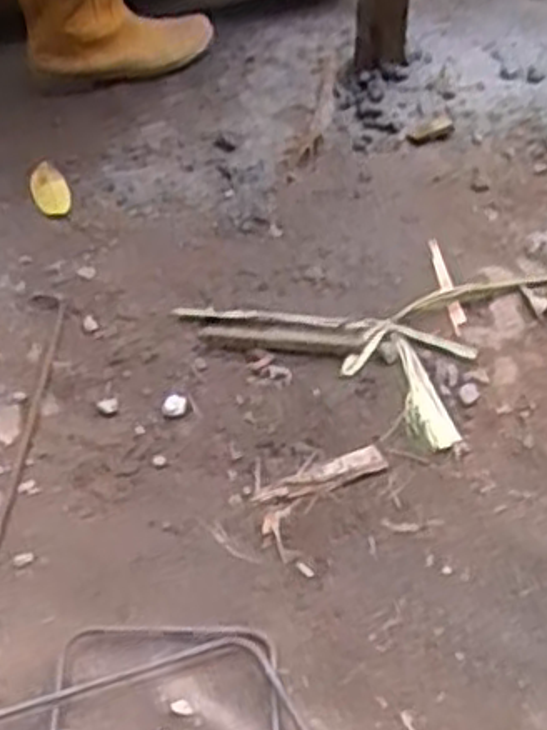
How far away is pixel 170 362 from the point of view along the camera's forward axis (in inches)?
40.23

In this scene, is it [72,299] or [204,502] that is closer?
[204,502]

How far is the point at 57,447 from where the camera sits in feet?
3.111

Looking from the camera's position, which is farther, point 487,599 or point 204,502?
point 204,502

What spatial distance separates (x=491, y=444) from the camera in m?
0.917

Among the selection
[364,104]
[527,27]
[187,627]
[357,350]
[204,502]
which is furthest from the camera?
[527,27]

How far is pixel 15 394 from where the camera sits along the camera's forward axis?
100.5cm

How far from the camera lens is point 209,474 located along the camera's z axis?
3.018 ft

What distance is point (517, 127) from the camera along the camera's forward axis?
1.279 meters

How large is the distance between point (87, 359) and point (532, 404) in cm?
42.8

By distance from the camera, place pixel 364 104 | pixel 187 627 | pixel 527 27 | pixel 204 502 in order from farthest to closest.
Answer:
1. pixel 527 27
2. pixel 364 104
3. pixel 204 502
4. pixel 187 627

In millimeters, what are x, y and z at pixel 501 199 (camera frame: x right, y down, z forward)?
(258, -188, 1182)

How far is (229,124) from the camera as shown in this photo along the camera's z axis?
131.8cm

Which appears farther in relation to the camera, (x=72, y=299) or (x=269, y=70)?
(x=269, y=70)

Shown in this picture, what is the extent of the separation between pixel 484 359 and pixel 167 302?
0.327 metres

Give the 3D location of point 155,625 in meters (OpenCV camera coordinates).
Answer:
(-0.089, 0.197, 0.801)

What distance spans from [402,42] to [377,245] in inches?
15.04

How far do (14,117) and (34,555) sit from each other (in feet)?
2.397

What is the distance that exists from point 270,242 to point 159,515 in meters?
0.385

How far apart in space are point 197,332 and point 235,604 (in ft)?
1.059

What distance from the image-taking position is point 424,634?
0.788m

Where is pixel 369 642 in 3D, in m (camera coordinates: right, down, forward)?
(0.071, 0.206, 0.786)

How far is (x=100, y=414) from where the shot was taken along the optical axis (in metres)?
0.976
